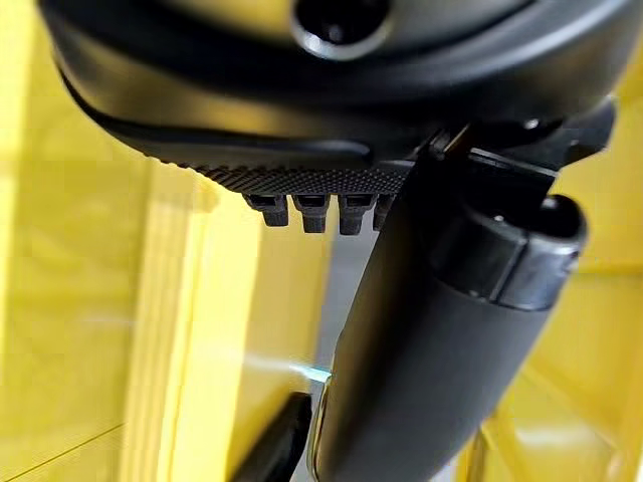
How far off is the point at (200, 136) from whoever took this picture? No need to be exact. It's roughly 63 mm from the lens.
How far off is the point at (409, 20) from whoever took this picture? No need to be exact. It's roughly 45 mm from the lens.
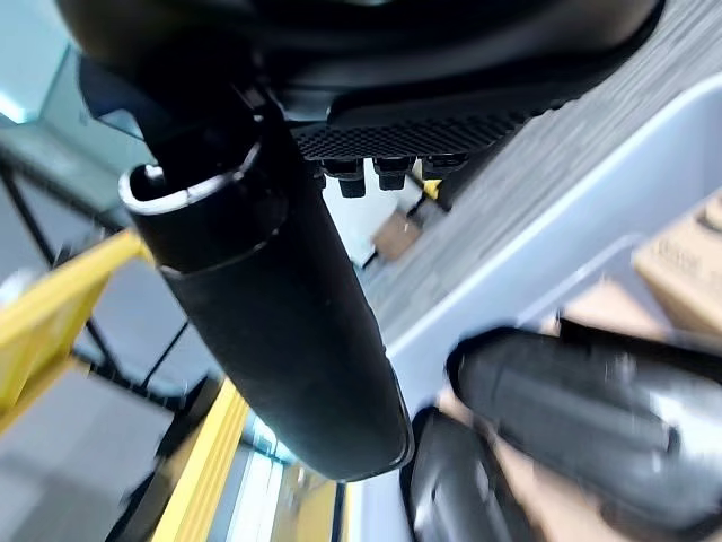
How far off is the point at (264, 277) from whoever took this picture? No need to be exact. It's roughly 59 mm from the lens.
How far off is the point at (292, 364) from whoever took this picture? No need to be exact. It's roughly 71 mm from the lens.
